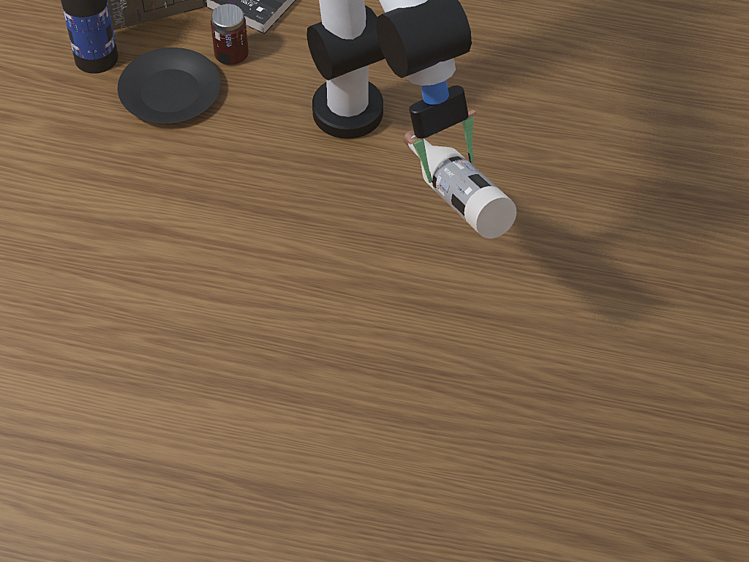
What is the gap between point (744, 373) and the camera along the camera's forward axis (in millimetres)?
2570

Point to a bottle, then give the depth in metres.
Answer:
(467, 190), 2.434 metres

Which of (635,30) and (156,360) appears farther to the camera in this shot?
(635,30)

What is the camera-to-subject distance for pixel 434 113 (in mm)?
2423

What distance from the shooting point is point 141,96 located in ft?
9.629

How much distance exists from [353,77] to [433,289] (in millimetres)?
436

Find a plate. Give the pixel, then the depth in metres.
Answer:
[169,85], 2.953 metres

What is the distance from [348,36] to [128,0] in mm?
552

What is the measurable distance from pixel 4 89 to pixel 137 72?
0.877ft

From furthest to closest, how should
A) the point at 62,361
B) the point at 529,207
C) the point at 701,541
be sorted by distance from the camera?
the point at 529,207 → the point at 62,361 → the point at 701,541

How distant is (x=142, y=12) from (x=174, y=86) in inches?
7.84

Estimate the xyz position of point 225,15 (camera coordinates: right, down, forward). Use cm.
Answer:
(-29.3, -52.2, 291.6)

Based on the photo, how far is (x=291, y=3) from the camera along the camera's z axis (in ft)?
10.139

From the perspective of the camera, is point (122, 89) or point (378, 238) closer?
point (378, 238)

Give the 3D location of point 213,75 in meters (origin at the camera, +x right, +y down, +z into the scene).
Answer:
(-0.320, -0.408, 2.950)

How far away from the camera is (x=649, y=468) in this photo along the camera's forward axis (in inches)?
96.90

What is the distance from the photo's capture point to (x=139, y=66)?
2967mm

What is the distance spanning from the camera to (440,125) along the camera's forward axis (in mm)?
2443

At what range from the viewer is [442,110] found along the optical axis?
2428 millimetres
